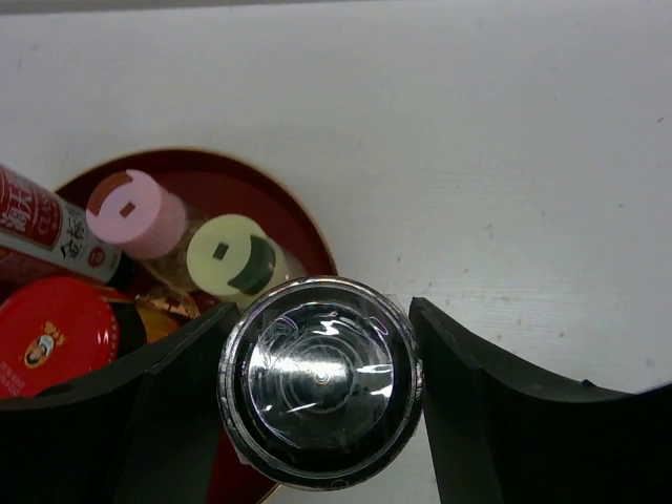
1. Looking at this photo, would you say the spot at pixel <102, 340> is nearer to the camera than the spot at pixel <322, 151>?
yes
2. Could you check if the spot at pixel <652, 255> is closer to the camera than 20 centimeters?
no
3. From the viewpoint of this shot, is the spot at pixel <564, 189> under 20 centimeters away?
no
